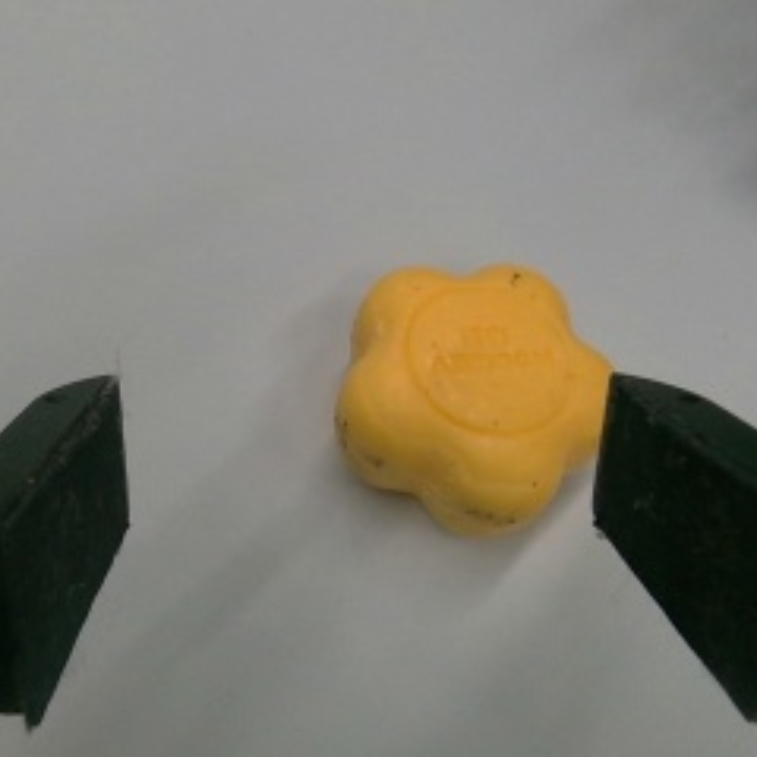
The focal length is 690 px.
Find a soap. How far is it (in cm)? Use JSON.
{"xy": [474, 392], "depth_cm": 14.6}
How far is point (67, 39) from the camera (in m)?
0.247
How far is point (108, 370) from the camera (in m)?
0.182
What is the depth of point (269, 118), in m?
0.233
